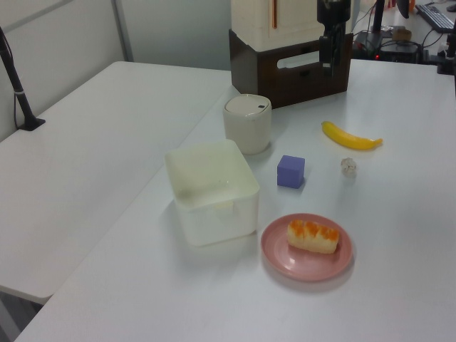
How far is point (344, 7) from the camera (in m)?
0.956
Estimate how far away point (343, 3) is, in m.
0.953
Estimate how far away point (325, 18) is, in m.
0.973
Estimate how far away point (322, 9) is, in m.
0.969
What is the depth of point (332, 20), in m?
0.969
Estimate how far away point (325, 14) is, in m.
0.969
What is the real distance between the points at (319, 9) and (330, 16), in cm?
3.2
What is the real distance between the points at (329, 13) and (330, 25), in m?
0.027
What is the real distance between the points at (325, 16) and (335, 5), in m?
0.031
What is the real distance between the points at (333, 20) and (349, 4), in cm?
4.9
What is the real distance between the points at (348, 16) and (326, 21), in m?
0.052
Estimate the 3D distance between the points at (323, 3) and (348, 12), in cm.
6.2
